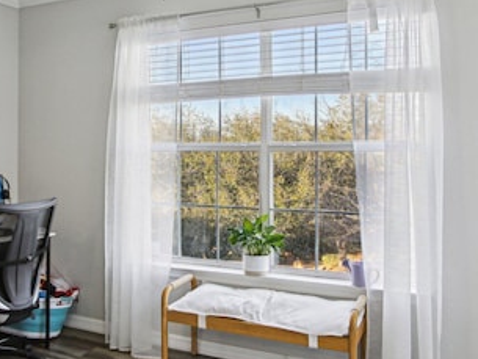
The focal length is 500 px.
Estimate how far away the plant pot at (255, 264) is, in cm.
310.5
